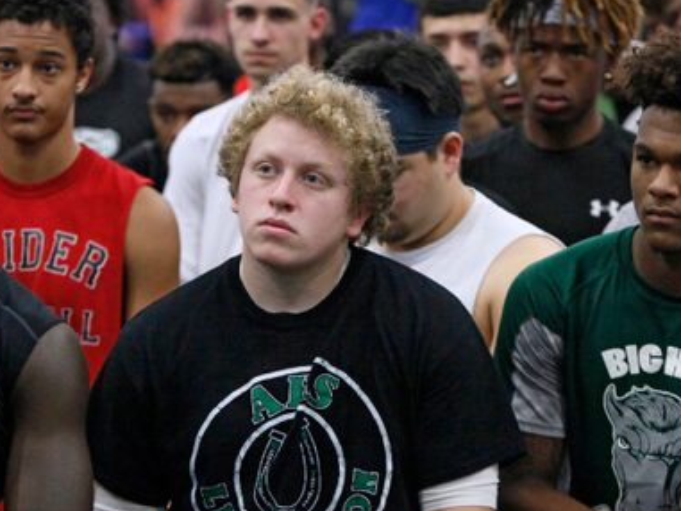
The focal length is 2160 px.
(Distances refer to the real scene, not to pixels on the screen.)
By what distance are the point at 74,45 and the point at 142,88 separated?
7.54ft

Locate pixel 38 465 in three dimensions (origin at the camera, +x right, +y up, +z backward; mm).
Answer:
(-577, -401, -4118)

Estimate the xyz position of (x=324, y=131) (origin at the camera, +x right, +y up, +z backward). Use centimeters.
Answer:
(-3, 26, -447)

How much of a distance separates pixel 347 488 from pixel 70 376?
1.95 ft

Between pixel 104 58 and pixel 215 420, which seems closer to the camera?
pixel 215 420

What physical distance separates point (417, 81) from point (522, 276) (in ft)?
2.29

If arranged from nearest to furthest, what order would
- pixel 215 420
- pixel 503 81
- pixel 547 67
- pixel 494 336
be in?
pixel 215 420 < pixel 494 336 < pixel 547 67 < pixel 503 81

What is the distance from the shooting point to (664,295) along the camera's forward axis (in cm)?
487

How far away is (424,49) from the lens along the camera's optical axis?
5.60m

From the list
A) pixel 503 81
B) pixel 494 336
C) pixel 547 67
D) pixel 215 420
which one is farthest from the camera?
pixel 503 81

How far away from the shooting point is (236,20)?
758cm

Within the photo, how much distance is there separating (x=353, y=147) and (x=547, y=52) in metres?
2.02

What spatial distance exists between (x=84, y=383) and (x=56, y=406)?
0.10m

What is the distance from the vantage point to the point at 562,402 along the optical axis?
495 cm

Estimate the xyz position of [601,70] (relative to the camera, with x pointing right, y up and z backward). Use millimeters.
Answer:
(769, 545, -6415)

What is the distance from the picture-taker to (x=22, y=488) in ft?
13.5

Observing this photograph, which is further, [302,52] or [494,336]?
[302,52]

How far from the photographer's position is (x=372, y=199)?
4513mm

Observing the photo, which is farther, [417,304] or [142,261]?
[142,261]

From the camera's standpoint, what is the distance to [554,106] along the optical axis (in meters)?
6.34

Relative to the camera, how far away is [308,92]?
4.51m

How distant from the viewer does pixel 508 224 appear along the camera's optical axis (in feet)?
17.9

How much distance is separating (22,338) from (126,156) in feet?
11.4
